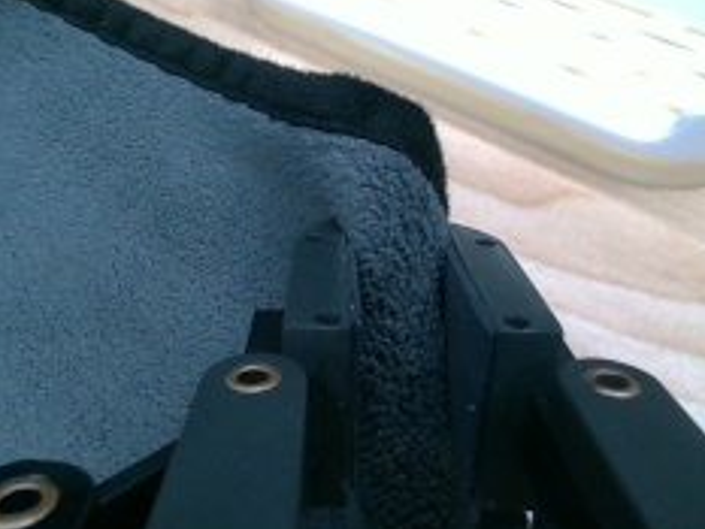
Is the point at (164, 101) or is the point at (110, 460) the farther one from the camera?
point at (164, 101)
Is the point at (416, 282) or is the towel near (1, 270) the farther one from the camera?
towel near (1, 270)
Is the point at (413, 52) or is the point at (403, 234) the farther one from the camera?
point at (413, 52)
Straight-line distance, the towel near (1, 270) to the point at (413, 52)? Measure in cm. Just the number.
11.7
Is the point at (606, 391) less than 3 centimetres away from where the picture was taken? Return a boolean.
false
How far would I have to move to get from the point at (606, 391) to the point at (416, 282) in a straight line? Measure in cm. Just the number.
3.2
I want to know how far the point at (458, 388) is from the camera. Measure in cm. Just the number.
8.6
